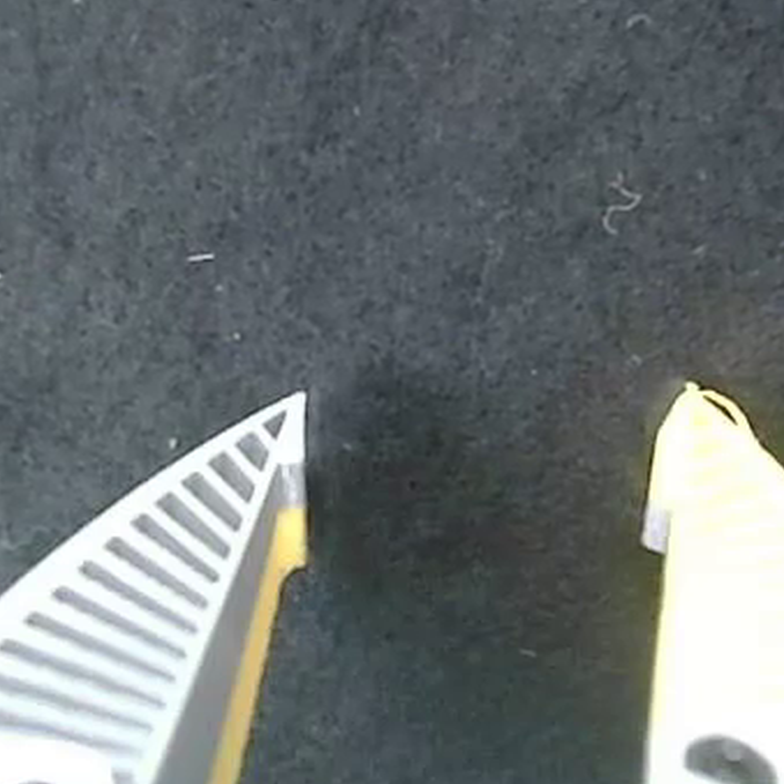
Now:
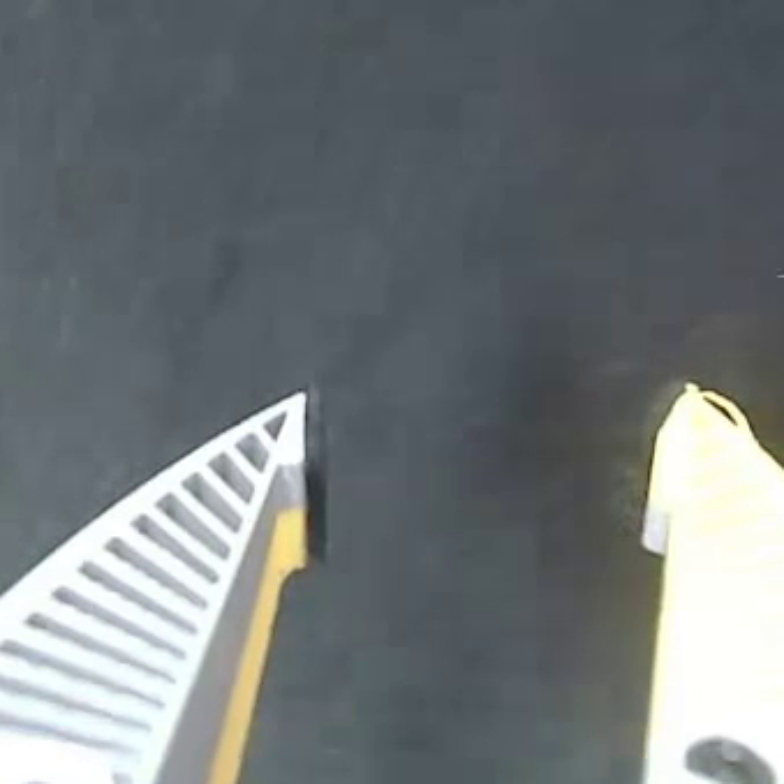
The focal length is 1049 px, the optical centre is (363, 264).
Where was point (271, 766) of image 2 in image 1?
[323, 644]
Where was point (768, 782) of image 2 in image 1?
on the gripper
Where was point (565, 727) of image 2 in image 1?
hidden
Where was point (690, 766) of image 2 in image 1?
on the gripper
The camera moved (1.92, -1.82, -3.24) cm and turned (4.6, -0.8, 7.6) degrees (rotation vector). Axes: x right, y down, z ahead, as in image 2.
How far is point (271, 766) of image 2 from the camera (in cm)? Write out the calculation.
Same point in image 1: (323, 644)
Lens distortion: small
Without the rotation = (323, 644) rotated by (-4.6, 0.8, -7.6) degrees = (395, 743)
Disparity in x = 395 - 271 = 124 px
Pixels from centre = 395 - 363 = 32 px
Depth = (focal length × move right - pixels from centre × move ahead) / disparity = (1049 × 1.92 - 32 × (-3.24)) / 124 = (2014.08 - (-103.68)) / 124 = 2117.76 / 124 = 17.1 cm
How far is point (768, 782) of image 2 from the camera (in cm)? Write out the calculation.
Same point in image 1: it moves with the camera, so can't triangulate
Estimated depth ≈ 7.1 cm
